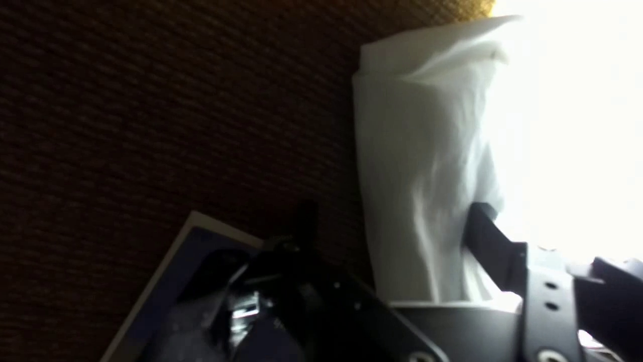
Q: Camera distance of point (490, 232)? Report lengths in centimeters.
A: ~14.3cm.
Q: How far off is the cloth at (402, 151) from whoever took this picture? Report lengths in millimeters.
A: ~142mm.
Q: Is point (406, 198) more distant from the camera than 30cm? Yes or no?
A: No.
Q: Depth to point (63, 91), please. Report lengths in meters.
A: ~0.120m.
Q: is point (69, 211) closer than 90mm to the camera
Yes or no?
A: No.
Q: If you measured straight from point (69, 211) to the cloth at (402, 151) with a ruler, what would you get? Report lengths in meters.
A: ~0.123m.
